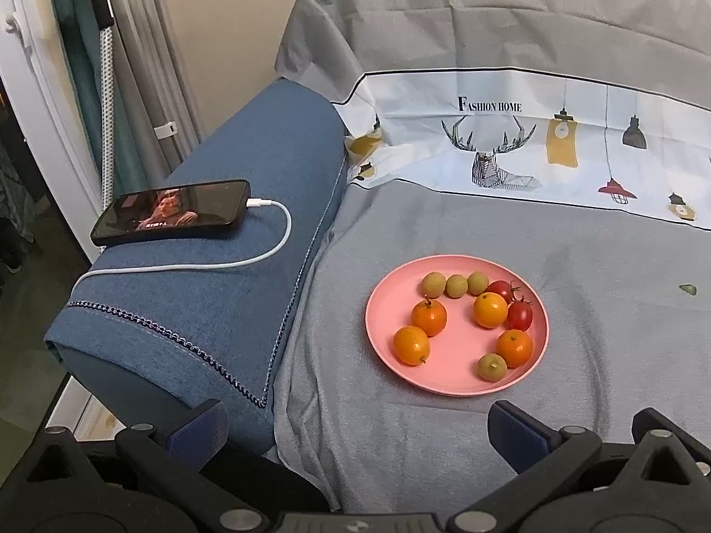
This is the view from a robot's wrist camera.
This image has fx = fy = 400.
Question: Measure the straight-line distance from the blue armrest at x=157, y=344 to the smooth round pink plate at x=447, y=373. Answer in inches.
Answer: 10.6 in

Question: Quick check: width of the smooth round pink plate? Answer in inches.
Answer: 7.8 in

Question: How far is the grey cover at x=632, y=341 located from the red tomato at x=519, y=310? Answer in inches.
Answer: 6.0 in

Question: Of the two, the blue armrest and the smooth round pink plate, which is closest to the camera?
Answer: the blue armrest

